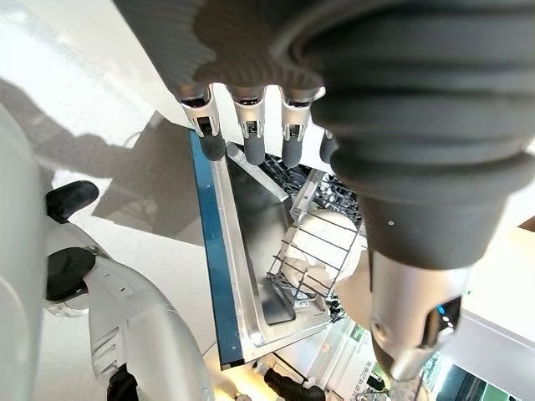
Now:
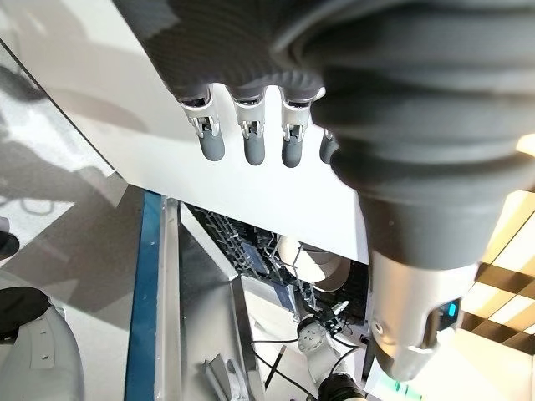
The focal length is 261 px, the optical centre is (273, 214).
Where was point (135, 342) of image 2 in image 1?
[213, 272]
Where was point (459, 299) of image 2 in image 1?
on the gripper
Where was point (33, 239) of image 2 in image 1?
[109, 185]
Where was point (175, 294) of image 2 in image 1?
[237, 231]
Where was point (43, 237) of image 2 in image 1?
[116, 183]
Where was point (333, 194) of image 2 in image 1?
hidden
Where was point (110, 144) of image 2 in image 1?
[144, 88]
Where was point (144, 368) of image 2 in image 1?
[224, 292]
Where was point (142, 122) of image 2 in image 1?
hidden
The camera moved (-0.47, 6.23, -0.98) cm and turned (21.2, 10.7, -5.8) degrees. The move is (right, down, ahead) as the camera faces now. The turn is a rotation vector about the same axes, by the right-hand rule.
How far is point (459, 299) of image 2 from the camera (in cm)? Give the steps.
Same point in image 1: it moves with the camera, so can't triangulate
Depth by eye ~ 7.6 cm
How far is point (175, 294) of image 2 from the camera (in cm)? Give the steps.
Same point in image 1: (237, 231)
Lens distortion: small
Without the rotation = (237, 231) rotated by (-21.2, -10.7, 5.8) degrees = (171, 332)
Parallax in y = 332 - 294 = 38 px
Pixels from centre = 332 - 214 = 118 px
Depth = (focal length * move down - pixels from centre * move ahead) / parallax = (261 * 6.23 - 118 * (-0.98)) / 38 = (1626.03 - (-115.64)) / 38 = 1741.67 / 38 = 45.8 cm
